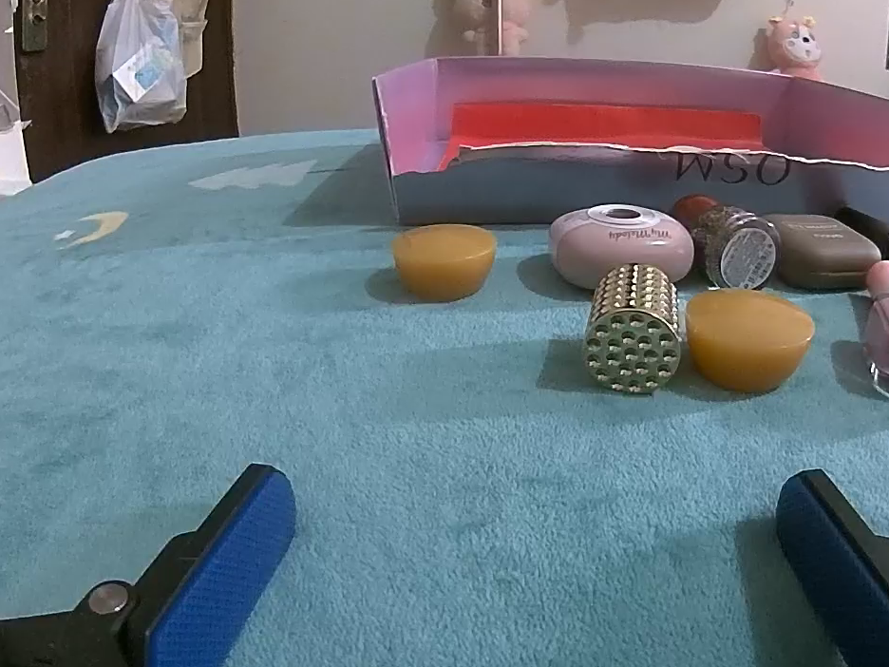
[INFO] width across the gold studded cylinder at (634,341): 2.3 cm.
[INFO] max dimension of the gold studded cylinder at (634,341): 3.6 cm.
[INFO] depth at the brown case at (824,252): 20.5 cm.
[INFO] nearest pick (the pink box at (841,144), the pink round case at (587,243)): The pink round case.
